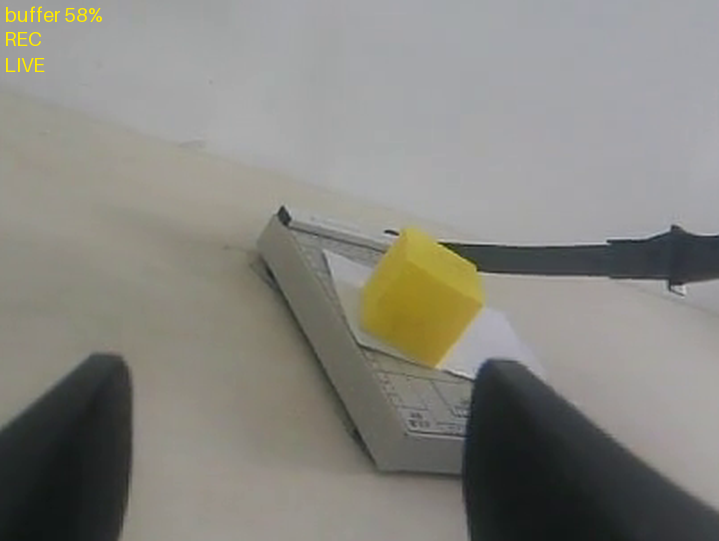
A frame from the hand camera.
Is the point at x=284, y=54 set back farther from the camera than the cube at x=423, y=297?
yes
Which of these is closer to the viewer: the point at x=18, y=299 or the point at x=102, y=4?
the point at x=18, y=299
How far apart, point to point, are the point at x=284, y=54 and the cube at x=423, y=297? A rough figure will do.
0.28 metres
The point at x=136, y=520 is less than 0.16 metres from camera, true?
no
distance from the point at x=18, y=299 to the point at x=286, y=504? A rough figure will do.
0.19 metres
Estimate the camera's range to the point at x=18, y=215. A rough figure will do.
0.57 metres
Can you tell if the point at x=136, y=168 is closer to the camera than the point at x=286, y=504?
no
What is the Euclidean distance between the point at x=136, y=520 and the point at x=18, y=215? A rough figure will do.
0.26 metres
